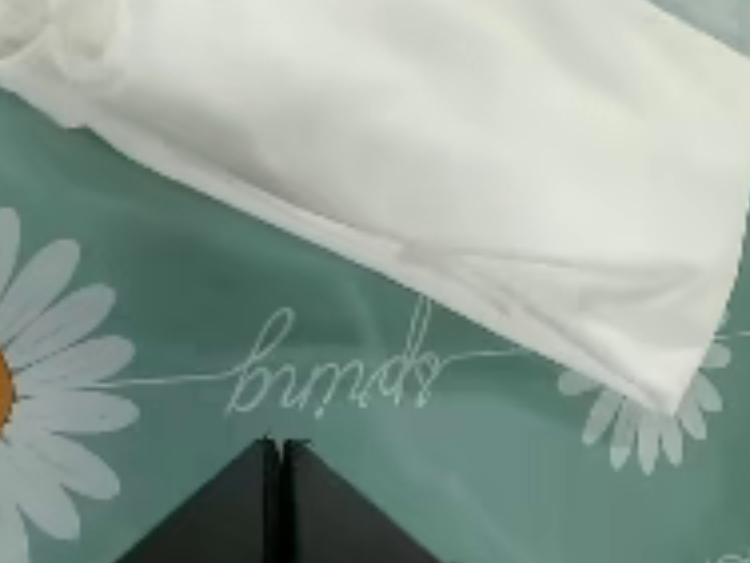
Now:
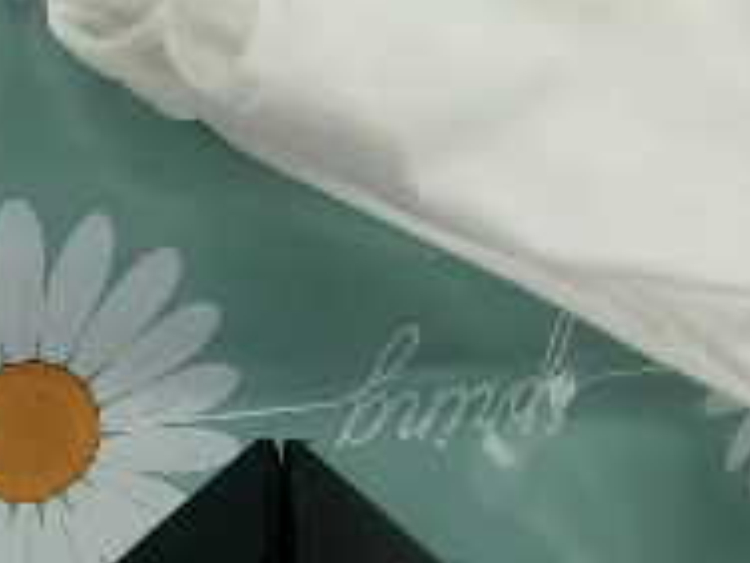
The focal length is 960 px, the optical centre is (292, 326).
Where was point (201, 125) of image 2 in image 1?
[90, 133]
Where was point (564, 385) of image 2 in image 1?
[428, 363]
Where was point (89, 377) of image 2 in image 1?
[1, 347]
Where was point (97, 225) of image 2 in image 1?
[5, 217]
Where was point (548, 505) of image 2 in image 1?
[423, 469]
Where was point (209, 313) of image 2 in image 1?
[105, 294]
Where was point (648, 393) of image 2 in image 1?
[505, 371]
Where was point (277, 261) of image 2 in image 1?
[163, 251]
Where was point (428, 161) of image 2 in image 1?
[291, 170]
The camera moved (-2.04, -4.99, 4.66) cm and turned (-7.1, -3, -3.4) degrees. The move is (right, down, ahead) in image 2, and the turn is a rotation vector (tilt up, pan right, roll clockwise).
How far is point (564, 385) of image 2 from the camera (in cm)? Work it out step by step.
Match in image 1: (428, 363)
Lens distortion: small
Without the rotation = (428, 363) rotated by (7.1, 3, 3.4) degrees = (481, 253)
Shift in y = 253 - 385 = -132 px
Pixels from centre = 253 - 326 = -73 px
Depth = (focal length * move down - pixels from centre * move ahead) / shift = (960 * (-4.99) - (-73) * 4.66) / (-132) = (-4790.4 - (-340.18)) / (-132) = -4450.22 / (-132) = 33.7 cm
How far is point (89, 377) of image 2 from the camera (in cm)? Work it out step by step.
Match in image 1: (1, 347)
Lens distortion: small
Without the rotation = (1, 347) rotated by (7.1, 3, 3.4) degrees = (56, 213)
Shift in y = 213 - 377 = -164 px
Pixels from centre = 213 - 326 = -113 px
Depth = (focal length * move down - pixels from centre * move ahead) / shift = (960 * (-4.99) - (-113) * 4.66) / (-164) = (-4790.4 - (-526.58)) / (-164) = -4263.82 / (-164) = 26.0 cm
